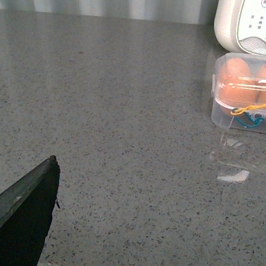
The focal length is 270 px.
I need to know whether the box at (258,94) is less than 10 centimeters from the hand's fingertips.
No
